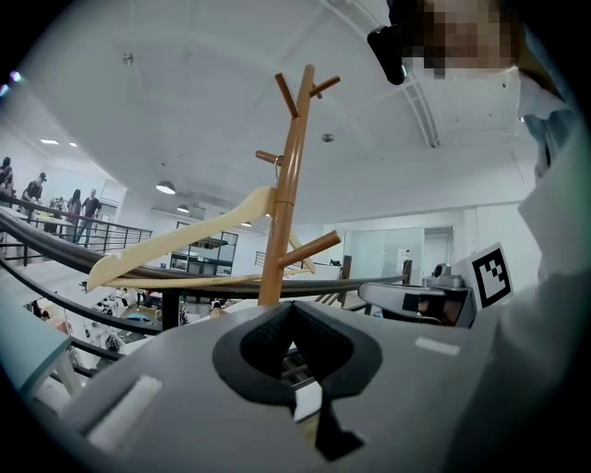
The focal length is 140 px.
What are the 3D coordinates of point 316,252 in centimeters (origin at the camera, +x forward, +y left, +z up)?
(17.2, -3.1, -2.4)

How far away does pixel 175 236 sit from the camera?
0.401 ft

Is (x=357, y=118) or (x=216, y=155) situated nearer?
(x=357, y=118)

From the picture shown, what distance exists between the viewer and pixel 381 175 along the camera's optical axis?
2.495 m

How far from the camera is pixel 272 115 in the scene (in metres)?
1.949

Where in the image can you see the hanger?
[176,243]

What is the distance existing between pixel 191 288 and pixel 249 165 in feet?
11.401

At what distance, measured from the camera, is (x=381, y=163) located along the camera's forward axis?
2520 mm

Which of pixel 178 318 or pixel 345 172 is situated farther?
pixel 345 172

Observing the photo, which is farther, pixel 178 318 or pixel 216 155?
pixel 216 155

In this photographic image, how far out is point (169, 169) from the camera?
2.998 meters

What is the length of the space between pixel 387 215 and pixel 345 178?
4.590 feet

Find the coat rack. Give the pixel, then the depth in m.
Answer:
(282, 212), 0.200 m

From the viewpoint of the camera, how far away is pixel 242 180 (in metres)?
3.797

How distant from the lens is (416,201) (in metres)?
1.947

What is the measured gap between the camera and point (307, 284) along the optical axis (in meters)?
0.664

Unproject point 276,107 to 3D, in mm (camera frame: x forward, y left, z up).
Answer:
(1812, 246, 2055)

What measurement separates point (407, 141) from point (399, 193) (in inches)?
43.85

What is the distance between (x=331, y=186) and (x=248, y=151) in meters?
2.218
